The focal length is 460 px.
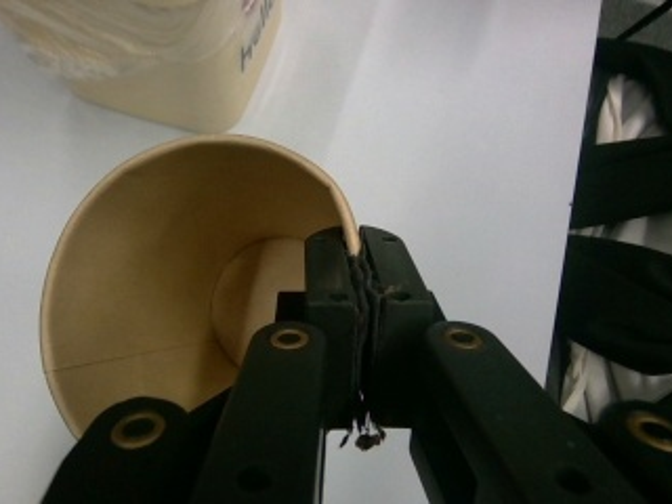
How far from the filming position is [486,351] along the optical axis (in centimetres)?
7.3

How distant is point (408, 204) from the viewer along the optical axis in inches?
13.11

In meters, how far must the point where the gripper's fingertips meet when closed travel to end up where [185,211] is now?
0.067

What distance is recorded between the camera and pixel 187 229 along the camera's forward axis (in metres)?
0.160

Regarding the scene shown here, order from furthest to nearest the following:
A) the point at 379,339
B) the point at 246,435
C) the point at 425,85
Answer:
1. the point at 425,85
2. the point at 379,339
3. the point at 246,435

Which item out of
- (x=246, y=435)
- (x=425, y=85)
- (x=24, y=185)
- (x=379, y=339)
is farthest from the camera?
(x=425, y=85)

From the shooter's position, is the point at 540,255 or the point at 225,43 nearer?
the point at 225,43

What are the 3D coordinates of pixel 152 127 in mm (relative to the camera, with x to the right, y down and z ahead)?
(-140, -95, 337)

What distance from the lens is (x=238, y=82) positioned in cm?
30.9

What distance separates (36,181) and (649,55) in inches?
20.30

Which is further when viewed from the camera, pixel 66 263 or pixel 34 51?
pixel 34 51

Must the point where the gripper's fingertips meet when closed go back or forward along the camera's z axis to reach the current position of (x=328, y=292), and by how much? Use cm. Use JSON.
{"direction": "back", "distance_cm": 3.0}

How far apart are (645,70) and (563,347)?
0.835 ft

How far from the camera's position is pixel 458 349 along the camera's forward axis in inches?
2.90

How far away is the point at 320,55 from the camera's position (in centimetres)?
36.6

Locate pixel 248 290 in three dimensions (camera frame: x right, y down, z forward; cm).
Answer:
(-3.7, 1.6, 18.8)

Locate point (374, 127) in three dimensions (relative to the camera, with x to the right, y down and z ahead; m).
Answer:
(0.029, -0.095, 0.350)

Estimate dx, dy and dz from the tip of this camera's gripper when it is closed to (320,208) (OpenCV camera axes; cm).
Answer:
(-0.7, -2.1, 2.9)

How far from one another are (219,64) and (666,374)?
0.353 meters

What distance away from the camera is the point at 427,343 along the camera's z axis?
7.6 centimetres

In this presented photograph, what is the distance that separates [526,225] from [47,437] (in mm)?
348

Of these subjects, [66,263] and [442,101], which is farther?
[442,101]

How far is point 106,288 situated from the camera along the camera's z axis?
0.131 meters

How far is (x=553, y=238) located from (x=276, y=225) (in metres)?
0.236

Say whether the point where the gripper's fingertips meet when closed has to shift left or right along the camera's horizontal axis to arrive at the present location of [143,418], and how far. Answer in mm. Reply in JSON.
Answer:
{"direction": "left", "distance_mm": 28}

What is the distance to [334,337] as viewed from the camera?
0.264 ft
